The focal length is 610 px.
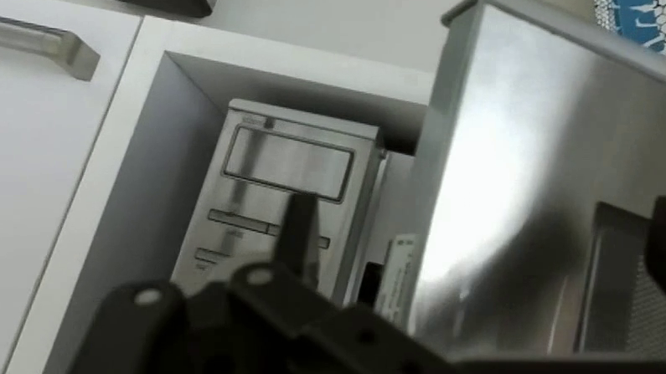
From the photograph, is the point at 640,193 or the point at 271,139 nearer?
the point at 640,193

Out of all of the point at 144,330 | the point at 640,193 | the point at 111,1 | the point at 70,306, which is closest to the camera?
the point at 144,330

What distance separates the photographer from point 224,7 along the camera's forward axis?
774 mm

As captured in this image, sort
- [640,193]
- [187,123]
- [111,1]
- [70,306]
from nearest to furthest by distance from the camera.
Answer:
[640,193] < [70,306] < [187,123] < [111,1]

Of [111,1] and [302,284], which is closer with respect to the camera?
[302,284]

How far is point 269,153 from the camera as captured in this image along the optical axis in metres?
0.34

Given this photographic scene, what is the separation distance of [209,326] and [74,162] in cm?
26.0

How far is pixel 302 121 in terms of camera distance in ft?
1.11

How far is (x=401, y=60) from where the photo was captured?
0.73 m

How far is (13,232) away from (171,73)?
0.392 ft

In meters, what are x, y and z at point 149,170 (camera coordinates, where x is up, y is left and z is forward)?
(0.010, 0.107, 0.365)

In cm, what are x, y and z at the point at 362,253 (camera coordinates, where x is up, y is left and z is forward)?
(-3.5, -1.6, 32.8)

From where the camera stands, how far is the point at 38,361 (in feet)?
1.05

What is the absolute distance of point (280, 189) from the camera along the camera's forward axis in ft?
1.09

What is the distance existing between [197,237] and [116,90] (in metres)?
0.10

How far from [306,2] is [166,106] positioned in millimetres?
446

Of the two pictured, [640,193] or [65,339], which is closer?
[640,193]

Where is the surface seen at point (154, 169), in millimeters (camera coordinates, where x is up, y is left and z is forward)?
(11, 105, 369)

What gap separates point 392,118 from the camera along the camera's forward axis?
1.124ft

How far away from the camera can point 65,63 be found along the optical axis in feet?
1.08

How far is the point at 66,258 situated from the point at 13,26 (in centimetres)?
12.4

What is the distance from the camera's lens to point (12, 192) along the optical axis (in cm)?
34.3

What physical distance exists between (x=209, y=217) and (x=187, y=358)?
0.22 meters
